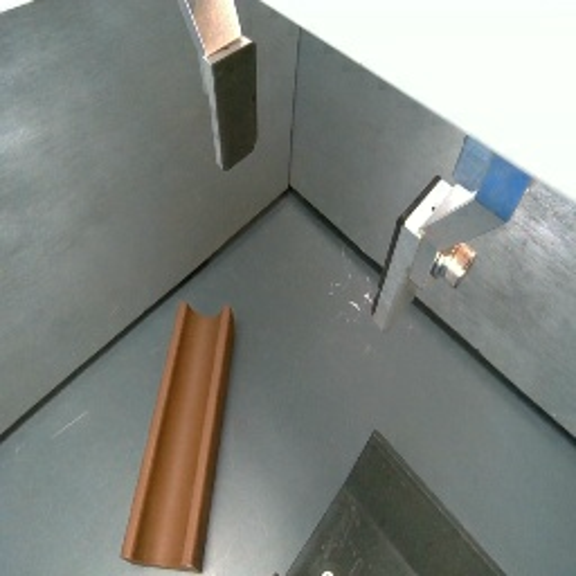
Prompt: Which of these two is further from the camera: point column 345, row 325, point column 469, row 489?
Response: I'd go with point column 345, row 325.

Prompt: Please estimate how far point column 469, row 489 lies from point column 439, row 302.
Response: My estimate is 121 mm.

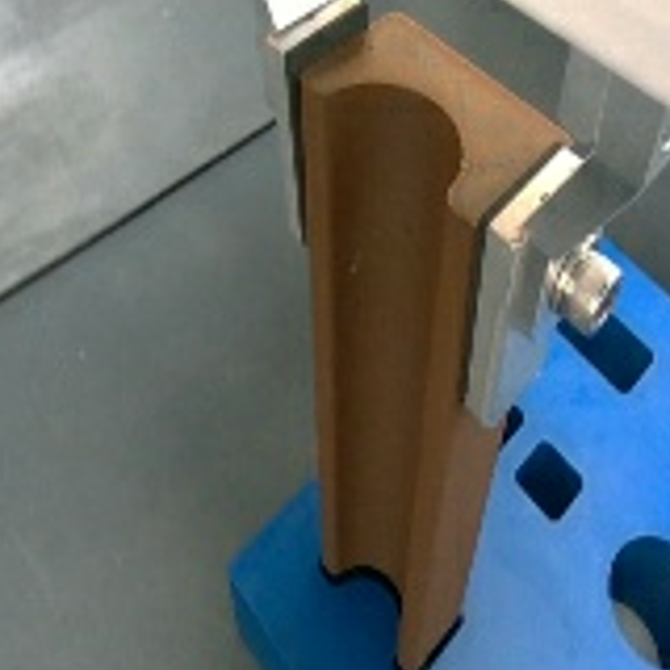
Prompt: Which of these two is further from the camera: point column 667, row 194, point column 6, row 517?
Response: I'd go with point column 667, row 194.

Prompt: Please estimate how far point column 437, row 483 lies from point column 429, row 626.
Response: My estimate is 63 mm.

